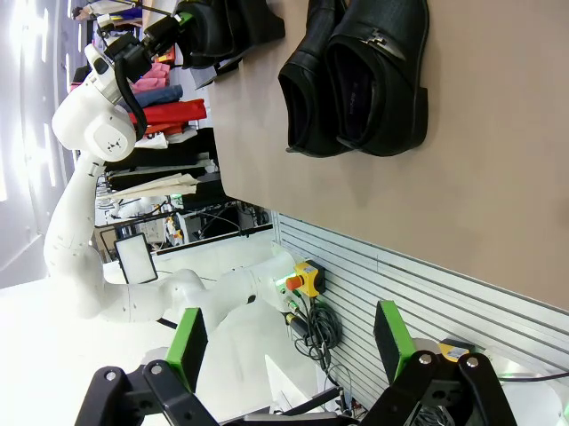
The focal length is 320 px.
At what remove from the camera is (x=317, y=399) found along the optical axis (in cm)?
67.7

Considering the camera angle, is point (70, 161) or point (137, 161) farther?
point (70, 161)

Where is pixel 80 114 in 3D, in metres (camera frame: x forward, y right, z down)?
(0.481, -0.368, -0.192)

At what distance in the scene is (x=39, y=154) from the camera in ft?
11.85

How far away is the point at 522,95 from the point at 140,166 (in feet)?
6.32

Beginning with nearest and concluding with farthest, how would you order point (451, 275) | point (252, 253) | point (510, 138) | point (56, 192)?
point (510, 138)
point (451, 275)
point (252, 253)
point (56, 192)

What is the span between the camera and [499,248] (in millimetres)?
283

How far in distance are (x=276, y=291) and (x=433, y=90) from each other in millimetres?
773

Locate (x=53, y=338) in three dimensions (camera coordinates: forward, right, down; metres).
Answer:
(1.267, -1.173, 0.605)

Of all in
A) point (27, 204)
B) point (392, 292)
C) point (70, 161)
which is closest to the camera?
point (392, 292)

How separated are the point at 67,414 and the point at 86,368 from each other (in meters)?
0.34

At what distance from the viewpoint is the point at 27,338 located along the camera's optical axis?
1.20 meters

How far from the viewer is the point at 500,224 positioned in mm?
277

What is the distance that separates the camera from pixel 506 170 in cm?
25.8

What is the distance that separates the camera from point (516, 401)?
333 mm

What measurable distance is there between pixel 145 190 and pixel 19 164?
2571 mm

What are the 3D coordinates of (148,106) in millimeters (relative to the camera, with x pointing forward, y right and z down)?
(1811, -851, -713)

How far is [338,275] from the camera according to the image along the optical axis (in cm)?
83.0

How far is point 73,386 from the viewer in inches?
50.02

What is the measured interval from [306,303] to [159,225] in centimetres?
305.9

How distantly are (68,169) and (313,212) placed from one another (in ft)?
19.87

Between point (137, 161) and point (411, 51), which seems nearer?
point (411, 51)

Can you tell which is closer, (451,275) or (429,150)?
(429,150)
